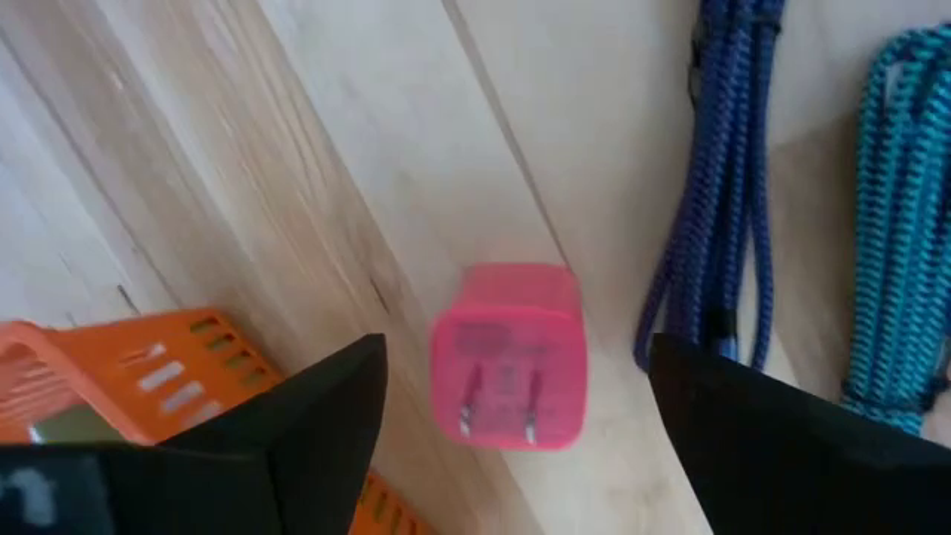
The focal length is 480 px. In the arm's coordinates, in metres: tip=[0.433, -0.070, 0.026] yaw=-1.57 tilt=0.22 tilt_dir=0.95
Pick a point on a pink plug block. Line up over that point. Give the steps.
Pink plug block: at (505, 357)
Where the gripper would land: (523, 356)
Gap right in the picture ≈ -0.003 m
Gap up in the picture ≈ 0.002 m
Picture right, in the arm's axes = (cos(yaw), sin(yaw)) = (cos(-1.57), sin(-1.57)) = (0.001, -1.000)
Picture up, in the arm's axes = (-sin(yaw), cos(yaw)) = (1.000, 0.001)
Move = gap right * picture right + gap up * picture up = -0.003 * (0.001, -1.000) + 0.002 * (1.000, 0.001) = (0.002, 0.003) m
Target = tip + move = (0.433, -0.070) + (0.002, 0.003) = (0.435, -0.067) m
Length of the move = sqrt(0.002^2 + 0.003^2) = 0.004 m
Lined up before the move (within 0.02 m)? 0.004 < 0.02, so yes
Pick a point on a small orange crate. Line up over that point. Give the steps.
Small orange crate: at (134, 370)
Where the gripper would land: (523, 356)
Gap right in the picture ≈ -0.090 m
Gap up in the picture ≈ -0.005 m
Picture right, in the arm's axes = (cos(yaw), sin(yaw)) = (cos(-1.57), sin(-1.57)) = (0.001, -1.000)
Picture up, in the arm's axes = (-sin(yaw), cos(yaw)) = (1.000, 0.001)
Move = gap right * picture right + gap up * picture up = -0.090 * (0.001, -1.000) + (-0.005) * (1.000, 0.001) = (-0.005, 0.090) m
Target = tip + move = (0.433, -0.070) + (-0.005, 0.090) = (0.428, 0.020) m
Length of the move = sqrt((-0.005)^2 + 0.090^2) = 0.090 m
Lined up before the move (within 0.02 m)? 0.090 >= 0.02, so no
